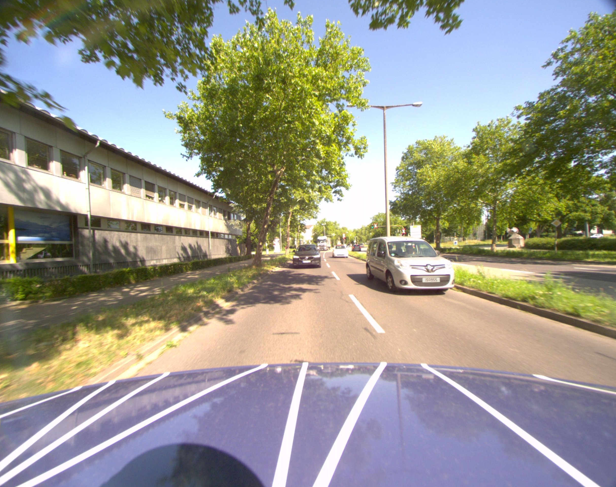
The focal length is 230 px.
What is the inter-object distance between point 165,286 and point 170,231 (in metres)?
18.9

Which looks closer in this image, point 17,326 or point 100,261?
point 17,326

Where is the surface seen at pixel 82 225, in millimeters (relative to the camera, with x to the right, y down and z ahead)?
(-13831, -1086, 14153)

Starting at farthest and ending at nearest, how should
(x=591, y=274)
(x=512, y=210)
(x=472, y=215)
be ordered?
(x=472, y=215) > (x=512, y=210) > (x=591, y=274)

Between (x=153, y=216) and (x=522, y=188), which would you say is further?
(x=522, y=188)

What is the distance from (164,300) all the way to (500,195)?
27.8 m

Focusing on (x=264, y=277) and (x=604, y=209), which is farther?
(x=604, y=209)

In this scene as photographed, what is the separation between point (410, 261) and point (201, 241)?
25681 mm

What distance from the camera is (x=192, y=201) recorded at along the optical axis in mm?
25599

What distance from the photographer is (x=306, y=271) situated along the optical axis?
47.1 feet

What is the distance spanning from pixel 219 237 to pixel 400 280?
3079 cm

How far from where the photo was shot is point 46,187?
39.1ft

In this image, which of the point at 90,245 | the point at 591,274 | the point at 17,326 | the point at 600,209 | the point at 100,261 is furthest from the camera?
the point at 600,209

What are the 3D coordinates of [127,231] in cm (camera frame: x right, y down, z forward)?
(-1358, -90, 1735)

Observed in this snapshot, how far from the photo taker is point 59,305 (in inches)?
305

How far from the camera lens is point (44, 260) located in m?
14.5

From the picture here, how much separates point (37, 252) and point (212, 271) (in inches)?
352

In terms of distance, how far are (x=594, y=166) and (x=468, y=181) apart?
8.31 meters

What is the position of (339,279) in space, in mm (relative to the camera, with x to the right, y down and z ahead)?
(1475, 1685, 10641)

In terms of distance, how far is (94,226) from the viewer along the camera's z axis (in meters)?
15.3

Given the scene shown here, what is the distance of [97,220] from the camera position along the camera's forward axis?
51.8ft

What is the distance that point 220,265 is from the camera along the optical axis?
21.5 meters

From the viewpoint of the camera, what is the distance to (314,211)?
1588 inches
